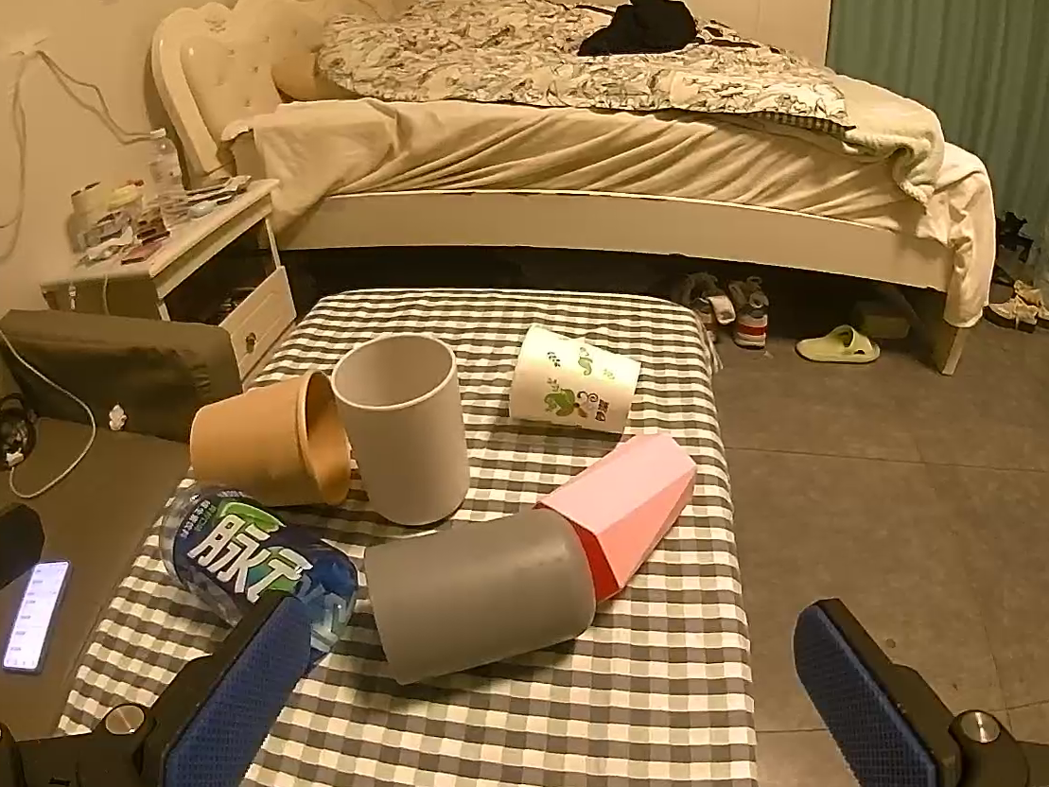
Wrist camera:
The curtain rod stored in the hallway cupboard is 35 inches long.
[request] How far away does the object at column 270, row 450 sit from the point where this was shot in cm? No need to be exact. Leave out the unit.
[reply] 32
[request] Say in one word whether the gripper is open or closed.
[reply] Open
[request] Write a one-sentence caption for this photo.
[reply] Several cup-shaped containers and a plastic bottle lie on a checked cloth in front of a bed.
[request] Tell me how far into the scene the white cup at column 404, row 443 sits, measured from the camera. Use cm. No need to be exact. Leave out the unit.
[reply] 31
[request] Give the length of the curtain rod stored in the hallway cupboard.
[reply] 35 inches
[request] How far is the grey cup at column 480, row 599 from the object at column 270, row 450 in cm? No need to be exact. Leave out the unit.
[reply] 16
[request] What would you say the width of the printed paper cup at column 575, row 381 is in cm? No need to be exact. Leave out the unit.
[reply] 8
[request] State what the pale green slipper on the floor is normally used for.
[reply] It is worn on the foot for walking around, usually indoors.
